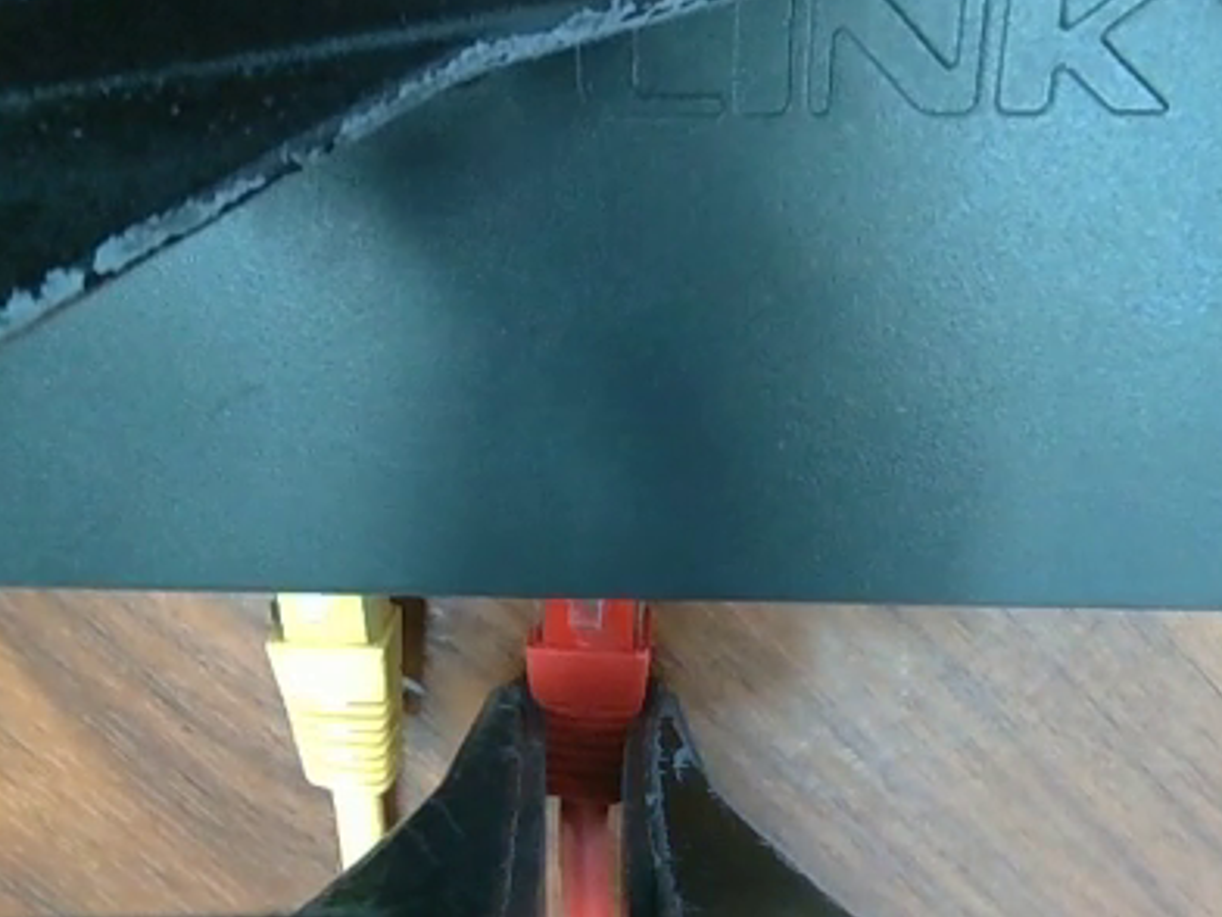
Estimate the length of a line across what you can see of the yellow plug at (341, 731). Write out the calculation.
True span ≈ 1.2 cm
Edges: (294, 731), (400, 731)
Apparent span = 400 - 294 = 106 px
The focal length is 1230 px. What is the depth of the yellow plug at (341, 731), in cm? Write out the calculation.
Depth = focal length · true span / apparent span = 1230 · 1.2 / 106 = 13.9 cm
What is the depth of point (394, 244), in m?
0.100
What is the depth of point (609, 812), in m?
0.136
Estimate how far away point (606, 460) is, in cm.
10.7
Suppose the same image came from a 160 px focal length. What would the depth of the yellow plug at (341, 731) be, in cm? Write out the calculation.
Depth = focal length · true span / apparent span = 160 · 1.2 / 106 = 1.8 cm
